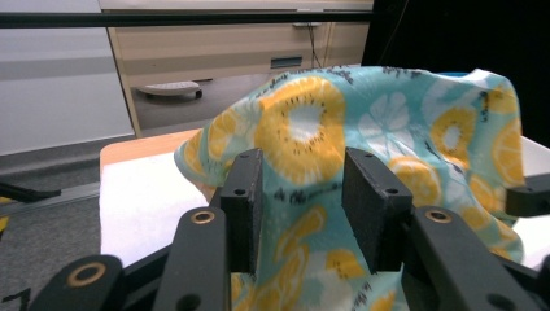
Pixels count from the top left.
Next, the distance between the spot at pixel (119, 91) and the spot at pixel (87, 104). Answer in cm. 15
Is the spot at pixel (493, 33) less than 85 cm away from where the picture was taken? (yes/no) no
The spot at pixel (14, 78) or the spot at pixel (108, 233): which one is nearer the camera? spot at pixel (108, 233)
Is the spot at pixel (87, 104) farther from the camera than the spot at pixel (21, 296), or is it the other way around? spot at pixel (87, 104)
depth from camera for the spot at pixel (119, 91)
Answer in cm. 135
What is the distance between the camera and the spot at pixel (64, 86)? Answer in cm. 122
